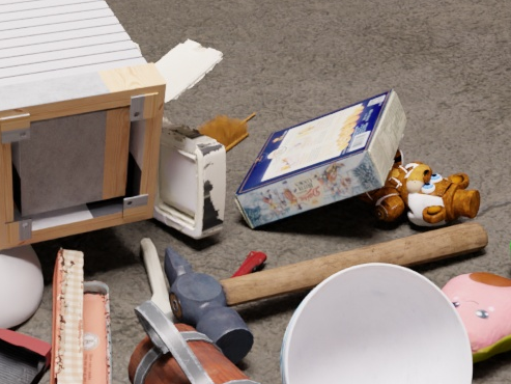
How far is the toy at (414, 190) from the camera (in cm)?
93.3
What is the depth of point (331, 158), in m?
0.92
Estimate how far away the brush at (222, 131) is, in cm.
108.5
